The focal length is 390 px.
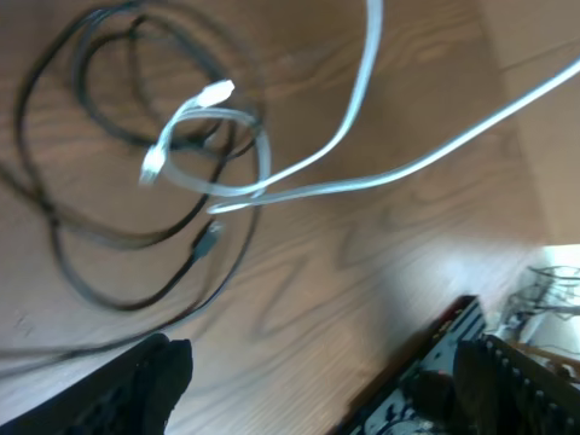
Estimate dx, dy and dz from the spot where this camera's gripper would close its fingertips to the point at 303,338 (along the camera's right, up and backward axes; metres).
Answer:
(0.009, -0.106, -0.357)

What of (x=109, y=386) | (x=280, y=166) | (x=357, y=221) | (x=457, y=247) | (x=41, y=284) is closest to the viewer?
(x=109, y=386)

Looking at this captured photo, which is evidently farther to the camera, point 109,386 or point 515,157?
point 515,157

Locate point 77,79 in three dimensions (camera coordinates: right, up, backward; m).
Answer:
(-0.182, 0.120, -0.355)

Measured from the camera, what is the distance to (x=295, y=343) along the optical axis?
44.5 centimetres

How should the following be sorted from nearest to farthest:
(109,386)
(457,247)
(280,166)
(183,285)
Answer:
1. (109,386)
2. (183,285)
3. (280,166)
4. (457,247)

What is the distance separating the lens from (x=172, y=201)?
38.8 cm

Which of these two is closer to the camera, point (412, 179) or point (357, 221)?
point (357, 221)

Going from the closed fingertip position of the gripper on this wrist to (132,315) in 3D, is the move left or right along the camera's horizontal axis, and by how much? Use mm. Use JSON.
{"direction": "left", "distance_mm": 146}

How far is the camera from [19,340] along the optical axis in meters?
0.315

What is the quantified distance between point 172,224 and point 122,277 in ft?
0.210

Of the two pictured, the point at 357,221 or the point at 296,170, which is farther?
the point at 357,221

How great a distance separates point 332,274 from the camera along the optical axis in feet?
1.590

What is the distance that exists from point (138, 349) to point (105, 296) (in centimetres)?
29.5

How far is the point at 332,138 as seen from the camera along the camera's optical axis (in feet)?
1.664

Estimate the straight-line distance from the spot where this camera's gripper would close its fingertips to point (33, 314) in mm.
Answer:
309

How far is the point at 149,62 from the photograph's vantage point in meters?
0.390

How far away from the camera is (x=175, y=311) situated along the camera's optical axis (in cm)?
37.8

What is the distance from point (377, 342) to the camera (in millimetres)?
514

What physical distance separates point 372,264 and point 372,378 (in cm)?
14.9

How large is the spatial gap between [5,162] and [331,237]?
0.327 meters

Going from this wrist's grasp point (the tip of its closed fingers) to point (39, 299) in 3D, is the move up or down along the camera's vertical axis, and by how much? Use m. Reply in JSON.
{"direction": "down", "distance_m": 0.030}

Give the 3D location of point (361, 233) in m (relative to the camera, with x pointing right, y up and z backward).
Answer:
(0.096, -0.022, -0.517)

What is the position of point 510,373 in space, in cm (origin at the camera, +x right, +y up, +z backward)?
(4.4, -3.2, -7.5)

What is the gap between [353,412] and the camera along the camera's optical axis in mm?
480

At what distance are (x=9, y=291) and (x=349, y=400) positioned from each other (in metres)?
0.371

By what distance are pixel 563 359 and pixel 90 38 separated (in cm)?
276.3
